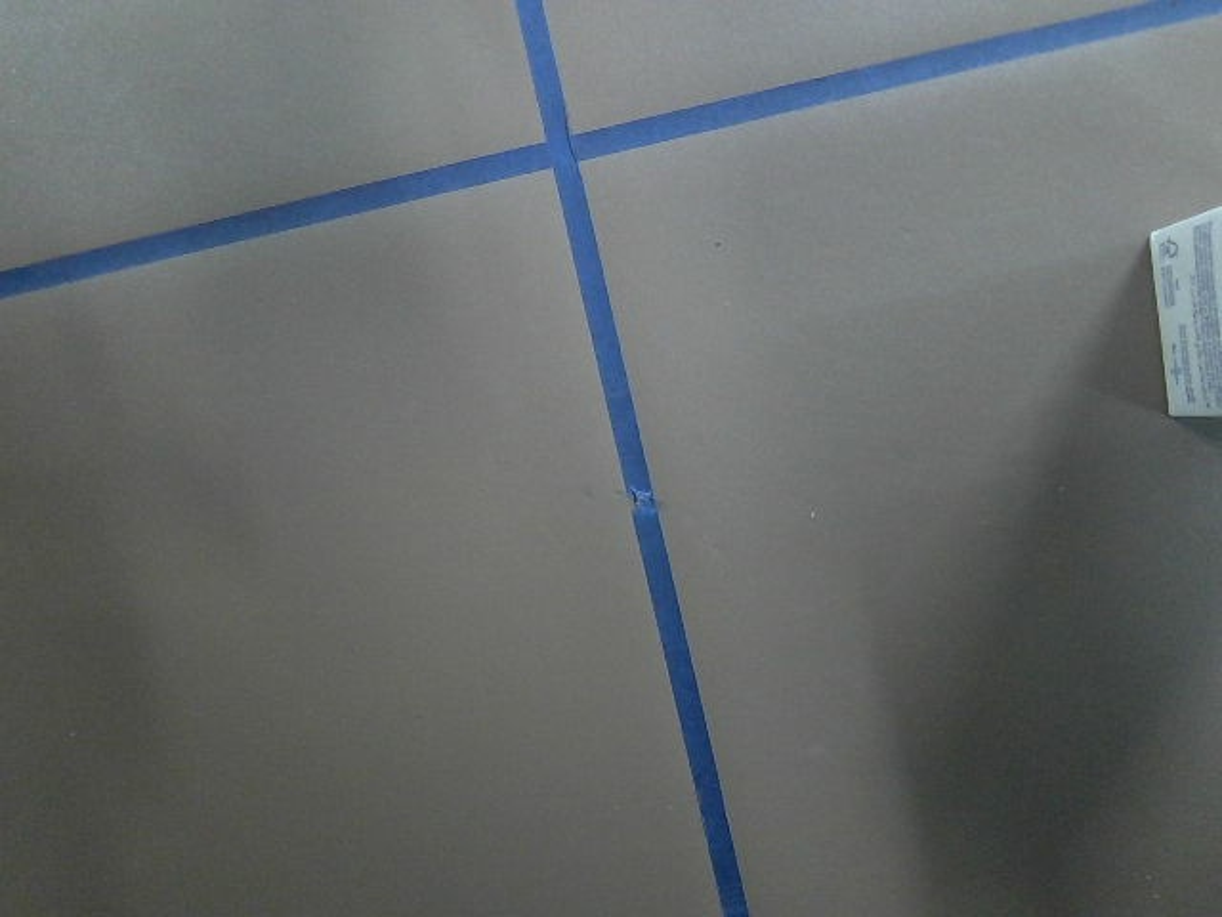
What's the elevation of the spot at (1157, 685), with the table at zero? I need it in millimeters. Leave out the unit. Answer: 0
